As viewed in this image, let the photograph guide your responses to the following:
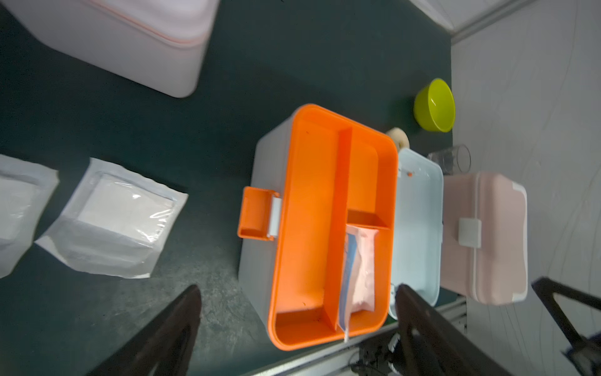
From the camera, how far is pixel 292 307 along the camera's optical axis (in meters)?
0.214

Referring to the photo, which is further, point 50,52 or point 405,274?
point 405,274

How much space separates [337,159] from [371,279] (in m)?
0.148

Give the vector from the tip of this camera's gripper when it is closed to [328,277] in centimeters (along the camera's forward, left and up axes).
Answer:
(14.0, -3.4, -4.9)

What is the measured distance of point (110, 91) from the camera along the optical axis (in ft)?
0.775

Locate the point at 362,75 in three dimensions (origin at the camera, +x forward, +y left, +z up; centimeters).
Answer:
(42.6, -13.0, 20.3)

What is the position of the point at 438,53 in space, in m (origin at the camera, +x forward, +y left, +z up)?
(0.576, -0.387, 0.332)

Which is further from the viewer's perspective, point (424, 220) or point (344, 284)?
point (424, 220)

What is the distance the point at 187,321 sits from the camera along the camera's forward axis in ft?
0.284

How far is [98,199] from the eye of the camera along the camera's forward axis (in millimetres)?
227

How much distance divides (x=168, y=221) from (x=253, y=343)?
0.646ft

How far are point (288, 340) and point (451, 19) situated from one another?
2.710 feet

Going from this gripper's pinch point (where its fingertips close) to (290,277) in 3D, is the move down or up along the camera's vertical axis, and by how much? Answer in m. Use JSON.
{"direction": "down", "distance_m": 0.040}

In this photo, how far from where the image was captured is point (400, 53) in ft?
1.614

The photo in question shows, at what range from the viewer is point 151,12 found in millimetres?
135

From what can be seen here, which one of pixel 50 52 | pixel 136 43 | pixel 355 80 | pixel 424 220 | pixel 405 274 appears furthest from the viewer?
pixel 355 80

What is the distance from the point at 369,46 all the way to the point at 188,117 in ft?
1.268

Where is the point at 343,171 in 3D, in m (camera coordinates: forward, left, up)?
(0.243, -0.053, 0.012)

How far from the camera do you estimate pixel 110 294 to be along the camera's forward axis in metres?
0.229

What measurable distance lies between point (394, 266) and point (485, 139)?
50.6cm

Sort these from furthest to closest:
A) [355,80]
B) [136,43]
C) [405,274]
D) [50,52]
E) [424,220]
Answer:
[355,80], [424,220], [405,274], [50,52], [136,43]

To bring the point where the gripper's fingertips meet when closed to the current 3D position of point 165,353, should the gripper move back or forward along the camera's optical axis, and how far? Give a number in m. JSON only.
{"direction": "back", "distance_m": 0.021}

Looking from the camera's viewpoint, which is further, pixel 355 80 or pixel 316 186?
pixel 355 80

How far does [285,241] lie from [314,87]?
0.266 meters

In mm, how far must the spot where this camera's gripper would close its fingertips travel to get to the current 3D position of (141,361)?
57

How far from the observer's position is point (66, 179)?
217mm

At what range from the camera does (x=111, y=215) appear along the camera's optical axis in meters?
0.230
